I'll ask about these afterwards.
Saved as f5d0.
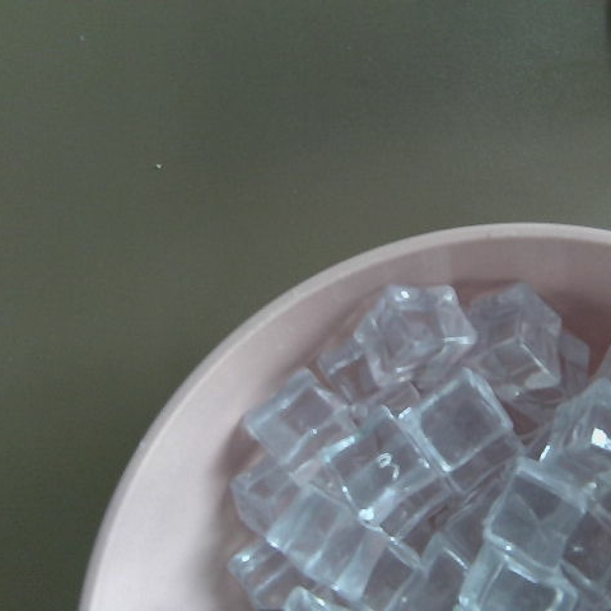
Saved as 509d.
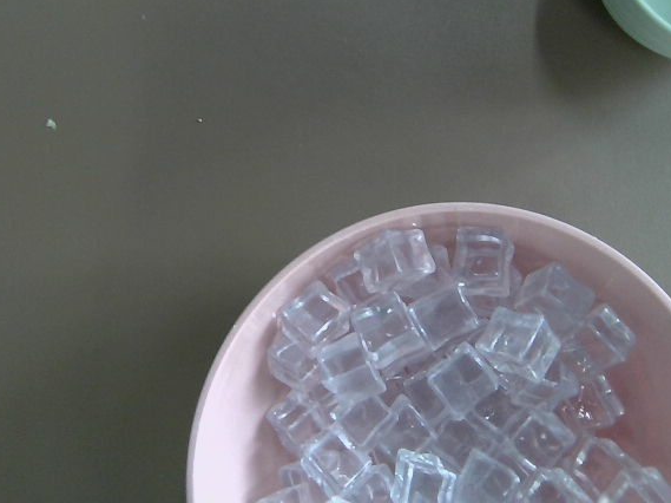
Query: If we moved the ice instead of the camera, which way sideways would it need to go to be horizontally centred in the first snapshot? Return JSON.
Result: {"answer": "left"}
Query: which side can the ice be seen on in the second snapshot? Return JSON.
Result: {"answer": "right"}
